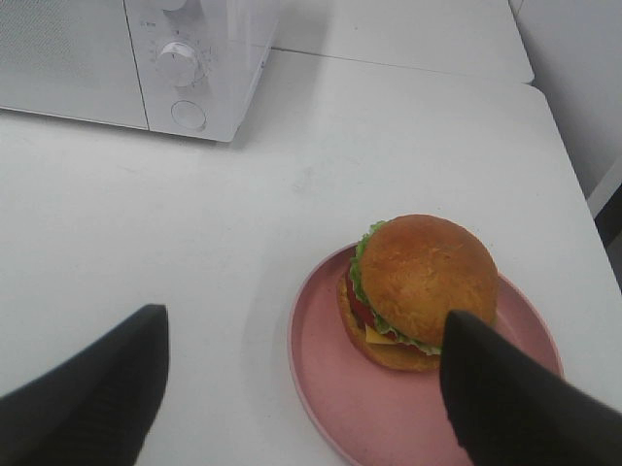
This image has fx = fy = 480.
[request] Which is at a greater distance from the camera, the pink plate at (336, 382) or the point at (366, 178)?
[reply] point at (366, 178)
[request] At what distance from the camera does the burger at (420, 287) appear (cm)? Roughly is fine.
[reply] 32
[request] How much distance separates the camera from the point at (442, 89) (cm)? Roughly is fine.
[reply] 64
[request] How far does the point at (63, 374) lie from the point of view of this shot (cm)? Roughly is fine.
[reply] 8
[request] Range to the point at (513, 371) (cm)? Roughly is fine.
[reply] 9
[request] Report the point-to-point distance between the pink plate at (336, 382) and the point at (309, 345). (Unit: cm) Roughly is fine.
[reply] 4
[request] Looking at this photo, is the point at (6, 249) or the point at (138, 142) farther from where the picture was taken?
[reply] point at (138, 142)
